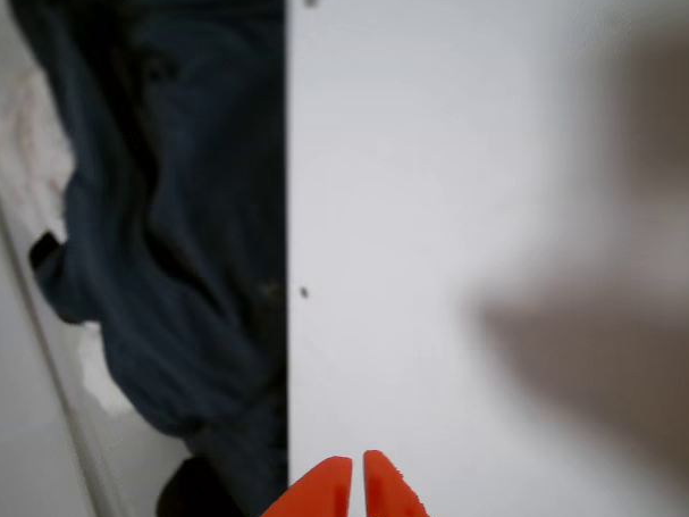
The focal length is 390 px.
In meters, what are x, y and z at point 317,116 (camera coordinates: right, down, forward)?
(-0.013, -0.068, 0.190)

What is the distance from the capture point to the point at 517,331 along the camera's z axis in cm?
13.4

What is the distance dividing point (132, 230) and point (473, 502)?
38.1 centimetres

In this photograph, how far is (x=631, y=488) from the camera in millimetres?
114

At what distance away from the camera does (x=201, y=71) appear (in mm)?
293

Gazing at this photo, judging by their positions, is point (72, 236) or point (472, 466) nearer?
point (472, 466)

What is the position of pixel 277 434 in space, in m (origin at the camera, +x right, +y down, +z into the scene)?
(-0.093, 0.244, 0.542)

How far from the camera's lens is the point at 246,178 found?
0.315m

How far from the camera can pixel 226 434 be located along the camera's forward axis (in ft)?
1.888

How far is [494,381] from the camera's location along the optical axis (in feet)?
0.477

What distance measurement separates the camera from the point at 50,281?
674 mm

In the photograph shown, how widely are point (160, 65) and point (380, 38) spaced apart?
0.245 m

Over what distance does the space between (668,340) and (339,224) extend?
0.132m

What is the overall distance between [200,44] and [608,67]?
27.7cm

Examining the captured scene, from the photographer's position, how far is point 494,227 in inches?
5.19

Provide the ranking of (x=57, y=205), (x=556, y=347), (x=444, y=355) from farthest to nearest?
1. (x=57, y=205)
2. (x=444, y=355)
3. (x=556, y=347)

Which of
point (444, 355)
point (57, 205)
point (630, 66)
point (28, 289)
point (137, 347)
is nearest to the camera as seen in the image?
point (630, 66)

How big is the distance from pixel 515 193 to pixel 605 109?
0.103 ft

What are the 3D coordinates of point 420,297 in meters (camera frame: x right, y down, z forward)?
(0.032, 0.016, 0.164)

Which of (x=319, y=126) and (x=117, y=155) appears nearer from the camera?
(x=319, y=126)

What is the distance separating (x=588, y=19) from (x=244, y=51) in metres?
0.236

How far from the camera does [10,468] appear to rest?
3.320 ft

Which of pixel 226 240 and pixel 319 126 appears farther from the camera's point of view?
pixel 226 240
